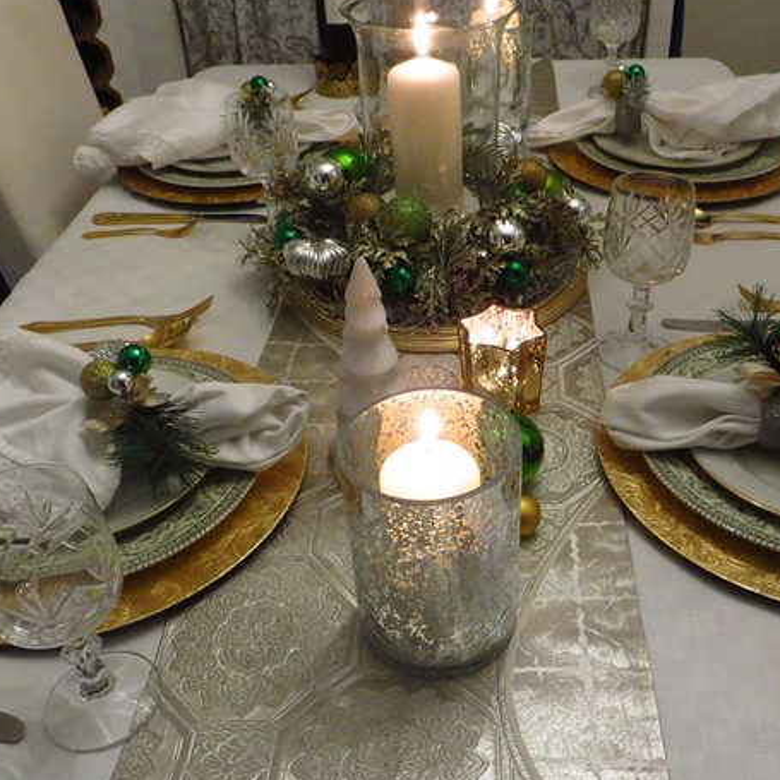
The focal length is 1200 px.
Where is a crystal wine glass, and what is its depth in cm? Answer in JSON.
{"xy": [55, 595], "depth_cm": 76.1}
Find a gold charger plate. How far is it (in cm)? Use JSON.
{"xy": [138, 587], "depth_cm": 84.8}
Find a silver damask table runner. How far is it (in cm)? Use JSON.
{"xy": [393, 732], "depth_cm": 76.0}
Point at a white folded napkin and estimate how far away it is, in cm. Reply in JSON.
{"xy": [703, 114], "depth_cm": 137.8}
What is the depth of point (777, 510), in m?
0.851
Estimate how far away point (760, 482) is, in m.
0.883
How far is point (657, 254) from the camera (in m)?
1.040
